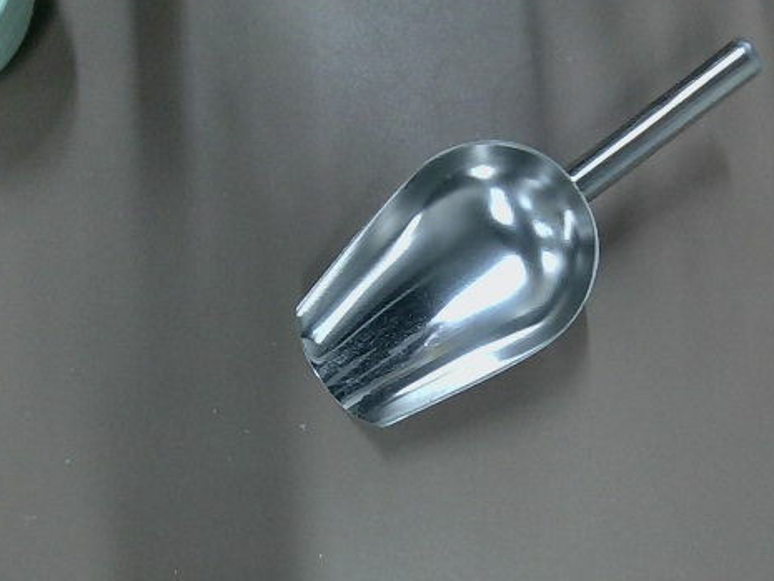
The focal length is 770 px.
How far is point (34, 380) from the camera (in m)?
0.376
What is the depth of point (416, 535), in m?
0.376
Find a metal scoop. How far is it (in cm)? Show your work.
Pixel: (471, 270)
Endpoints: (467, 145), (595, 274)
Apparent span = √((595 - 467)² + (274 - 145)²) = 182 px
Real span ≈ 8.1 cm
Distance from the camera = focal length × real span / apparent span = 770 × 8.1 / 182 = 34.3 cm
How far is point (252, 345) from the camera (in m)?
0.377
